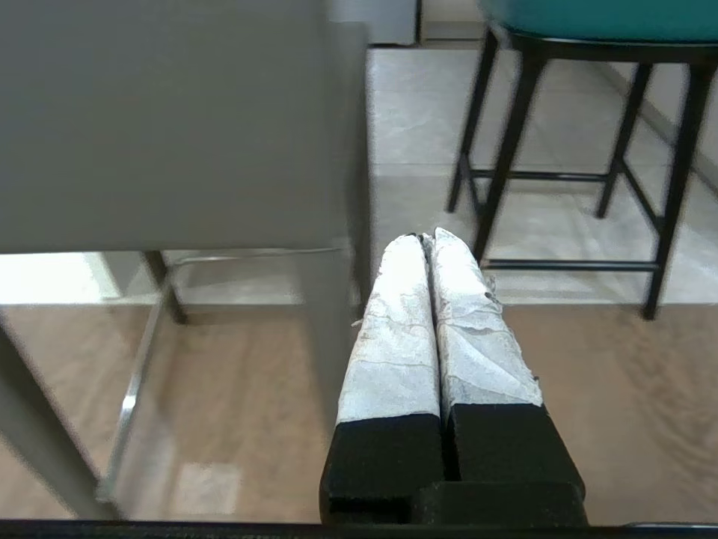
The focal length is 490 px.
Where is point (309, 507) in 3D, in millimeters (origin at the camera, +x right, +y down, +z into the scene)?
(-76, 366, 739)

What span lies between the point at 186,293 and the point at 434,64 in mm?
1581

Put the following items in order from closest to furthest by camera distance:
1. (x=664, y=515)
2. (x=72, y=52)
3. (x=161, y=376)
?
1. (x=72, y=52)
2. (x=664, y=515)
3. (x=161, y=376)

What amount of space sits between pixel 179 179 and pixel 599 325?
0.922 metres

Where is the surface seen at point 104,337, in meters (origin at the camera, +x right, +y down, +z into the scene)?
(-0.516, 0.139, 0.998)

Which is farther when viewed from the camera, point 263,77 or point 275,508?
point 275,508

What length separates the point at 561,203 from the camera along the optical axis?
51.76 inches

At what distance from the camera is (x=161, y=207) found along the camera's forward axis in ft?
1.070

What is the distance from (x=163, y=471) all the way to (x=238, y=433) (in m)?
0.127

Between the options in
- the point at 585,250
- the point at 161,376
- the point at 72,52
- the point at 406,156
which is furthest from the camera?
the point at 406,156

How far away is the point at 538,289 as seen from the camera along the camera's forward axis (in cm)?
106.4

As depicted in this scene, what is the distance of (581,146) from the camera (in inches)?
61.16

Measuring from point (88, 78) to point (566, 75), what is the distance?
2121 mm

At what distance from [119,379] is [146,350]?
0.519 feet

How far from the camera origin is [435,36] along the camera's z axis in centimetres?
237.3

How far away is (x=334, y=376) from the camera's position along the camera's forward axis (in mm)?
448

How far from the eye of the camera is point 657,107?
5.019ft

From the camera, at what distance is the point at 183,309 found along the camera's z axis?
104.9 centimetres

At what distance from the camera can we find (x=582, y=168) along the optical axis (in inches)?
57.06

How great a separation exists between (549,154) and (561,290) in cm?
63.8

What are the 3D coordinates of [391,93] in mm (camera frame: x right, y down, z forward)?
(129, -695, 1908)

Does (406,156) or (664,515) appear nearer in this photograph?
(664,515)

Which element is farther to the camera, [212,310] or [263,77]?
[212,310]
